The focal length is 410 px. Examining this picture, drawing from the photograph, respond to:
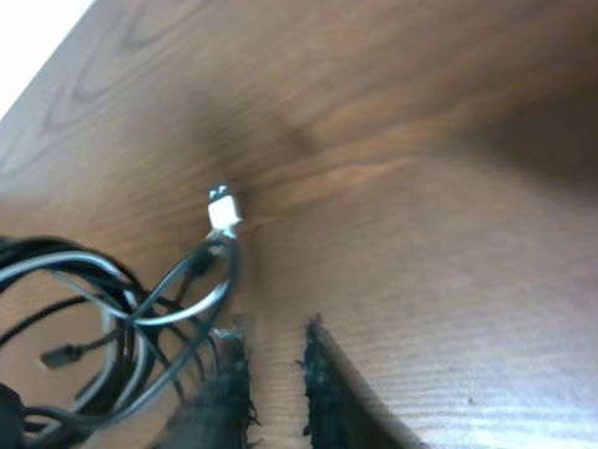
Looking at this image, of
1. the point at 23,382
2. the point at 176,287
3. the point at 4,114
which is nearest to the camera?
the point at 176,287

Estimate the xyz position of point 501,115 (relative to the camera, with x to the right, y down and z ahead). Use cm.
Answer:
(10.1, -5.5, 21.0)

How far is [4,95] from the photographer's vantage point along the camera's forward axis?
1.904 feet

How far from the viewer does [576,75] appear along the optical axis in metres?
0.194

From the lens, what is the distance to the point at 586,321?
7.33 inches

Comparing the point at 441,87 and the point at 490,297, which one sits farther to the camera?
the point at 441,87

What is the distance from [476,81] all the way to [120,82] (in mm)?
354

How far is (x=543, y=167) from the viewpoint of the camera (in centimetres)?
19.8

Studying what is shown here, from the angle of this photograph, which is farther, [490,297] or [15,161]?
[15,161]

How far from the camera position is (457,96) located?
0.223 metres

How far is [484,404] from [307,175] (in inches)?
6.42

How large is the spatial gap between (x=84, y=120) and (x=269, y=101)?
28.5 centimetres

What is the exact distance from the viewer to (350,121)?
0.258 metres

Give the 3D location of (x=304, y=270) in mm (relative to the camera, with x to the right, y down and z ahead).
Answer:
(3, 30, 270)

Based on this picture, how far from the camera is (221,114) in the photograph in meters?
0.324

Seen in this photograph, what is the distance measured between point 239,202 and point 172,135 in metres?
0.108

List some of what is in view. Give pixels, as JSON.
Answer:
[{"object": "cables", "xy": [33, 317]}]

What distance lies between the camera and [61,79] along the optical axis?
0.500m
